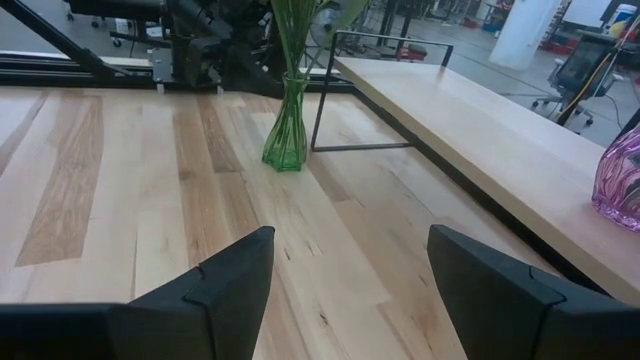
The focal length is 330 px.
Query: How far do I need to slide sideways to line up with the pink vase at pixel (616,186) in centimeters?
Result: Roughly 17.8 cm to the right for the pink vase at pixel (616,186).
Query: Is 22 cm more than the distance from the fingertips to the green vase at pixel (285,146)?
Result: No.
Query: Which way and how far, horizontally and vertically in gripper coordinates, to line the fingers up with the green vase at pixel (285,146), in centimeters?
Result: To line the gripper up with the green vase at pixel (285,146) in its own frame, it should move 6.1 cm to the left and 5.7 cm down.
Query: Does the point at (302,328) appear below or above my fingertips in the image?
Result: The point at (302,328) appears below the fingertips in the image.
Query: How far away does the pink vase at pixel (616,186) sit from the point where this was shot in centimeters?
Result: Depth: 20.6 cm.
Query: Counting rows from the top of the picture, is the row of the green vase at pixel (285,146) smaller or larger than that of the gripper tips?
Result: The row number is smaller for the green vase at pixel (285,146).
